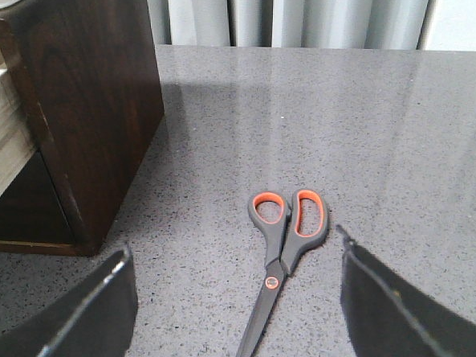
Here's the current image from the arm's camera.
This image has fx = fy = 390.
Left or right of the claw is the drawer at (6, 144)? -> left
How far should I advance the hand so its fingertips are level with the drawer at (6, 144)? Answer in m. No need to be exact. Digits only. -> 0.14
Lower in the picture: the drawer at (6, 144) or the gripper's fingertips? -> The gripper's fingertips.
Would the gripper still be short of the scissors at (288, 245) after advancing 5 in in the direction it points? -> Yep.
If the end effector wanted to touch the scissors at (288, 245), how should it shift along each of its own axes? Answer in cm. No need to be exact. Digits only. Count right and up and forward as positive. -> +5, -11, +20
